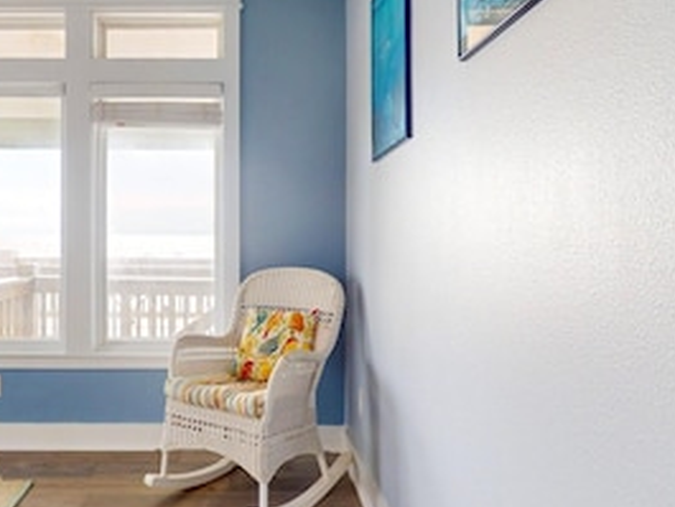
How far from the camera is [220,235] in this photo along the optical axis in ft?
11.5

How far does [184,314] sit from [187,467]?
816mm

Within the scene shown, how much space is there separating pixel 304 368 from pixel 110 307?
1336 millimetres

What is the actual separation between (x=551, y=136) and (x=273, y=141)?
2474 mm

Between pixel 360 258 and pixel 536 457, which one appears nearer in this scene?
pixel 536 457

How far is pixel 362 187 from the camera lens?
2.94m

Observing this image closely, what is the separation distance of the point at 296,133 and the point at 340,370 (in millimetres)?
1257

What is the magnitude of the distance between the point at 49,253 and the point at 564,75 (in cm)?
305

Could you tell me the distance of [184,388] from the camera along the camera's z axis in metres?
2.76

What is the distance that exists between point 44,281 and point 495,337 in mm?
2817

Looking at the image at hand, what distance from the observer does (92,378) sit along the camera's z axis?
11.0ft

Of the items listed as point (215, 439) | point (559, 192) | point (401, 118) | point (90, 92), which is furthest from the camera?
point (90, 92)

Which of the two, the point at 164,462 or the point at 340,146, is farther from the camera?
the point at 340,146

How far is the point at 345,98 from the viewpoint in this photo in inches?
136

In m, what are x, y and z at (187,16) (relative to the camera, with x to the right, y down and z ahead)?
(-0.82, -1.27, 3.44)

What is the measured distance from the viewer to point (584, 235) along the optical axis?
3.32ft

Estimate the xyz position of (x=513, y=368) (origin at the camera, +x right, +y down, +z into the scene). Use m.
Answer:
(0.31, 0.21, 1.28)

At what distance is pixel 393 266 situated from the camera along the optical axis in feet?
7.61

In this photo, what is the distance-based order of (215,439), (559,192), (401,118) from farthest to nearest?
(215,439)
(401,118)
(559,192)

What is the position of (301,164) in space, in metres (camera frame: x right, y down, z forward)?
(-0.21, -0.47, 3.49)

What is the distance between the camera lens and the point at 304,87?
3.48m

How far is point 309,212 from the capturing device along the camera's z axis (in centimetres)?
349
